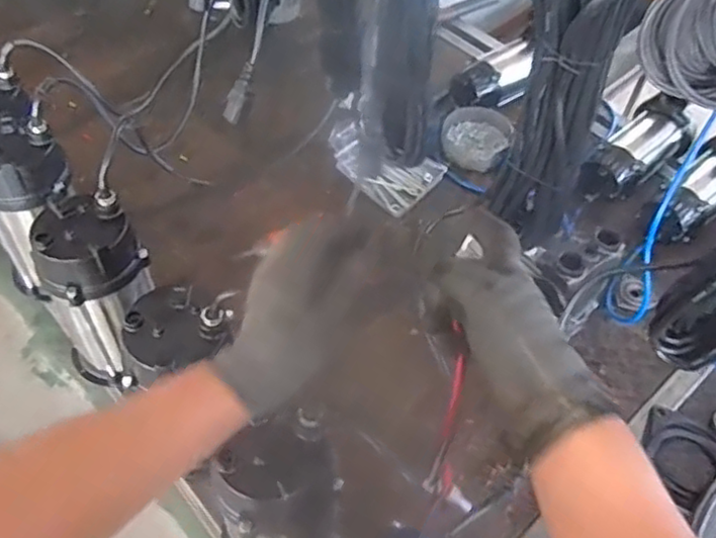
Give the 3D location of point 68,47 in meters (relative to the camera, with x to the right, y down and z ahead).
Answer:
(-0.628, -0.481, 1.425)

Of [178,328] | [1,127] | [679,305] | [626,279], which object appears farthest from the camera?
[626,279]

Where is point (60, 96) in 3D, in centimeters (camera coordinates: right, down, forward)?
(-56.6, -32.8, 124.9)

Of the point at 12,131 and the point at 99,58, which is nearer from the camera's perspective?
the point at 12,131

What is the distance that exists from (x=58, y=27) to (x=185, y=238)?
708 millimetres

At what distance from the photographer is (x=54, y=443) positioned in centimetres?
44.6

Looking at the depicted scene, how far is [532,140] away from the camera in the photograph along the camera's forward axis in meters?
0.586

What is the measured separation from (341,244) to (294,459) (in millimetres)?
225

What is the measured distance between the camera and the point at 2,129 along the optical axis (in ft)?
2.857

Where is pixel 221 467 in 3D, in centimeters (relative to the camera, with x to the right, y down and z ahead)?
(-12.6, 18.5, 61.1)

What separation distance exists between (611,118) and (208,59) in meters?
0.831

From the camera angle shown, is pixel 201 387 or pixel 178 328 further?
pixel 178 328

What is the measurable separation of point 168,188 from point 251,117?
29.7 centimetres

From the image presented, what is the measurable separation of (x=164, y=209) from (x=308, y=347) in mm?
705

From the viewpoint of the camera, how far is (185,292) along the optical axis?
72.6cm

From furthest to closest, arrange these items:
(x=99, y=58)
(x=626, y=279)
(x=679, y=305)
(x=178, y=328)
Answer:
(x=99, y=58) > (x=626, y=279) > (x=178, y=328) > (x=679, y=305)

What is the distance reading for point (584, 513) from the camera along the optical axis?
375 mm

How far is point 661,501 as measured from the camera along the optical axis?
0.352 metres

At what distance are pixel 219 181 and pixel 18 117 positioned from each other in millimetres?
355

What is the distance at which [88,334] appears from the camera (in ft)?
2.693

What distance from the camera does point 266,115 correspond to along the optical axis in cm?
134.4

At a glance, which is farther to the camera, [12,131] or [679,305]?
[12,131]

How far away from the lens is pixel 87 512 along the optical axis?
1.461ft
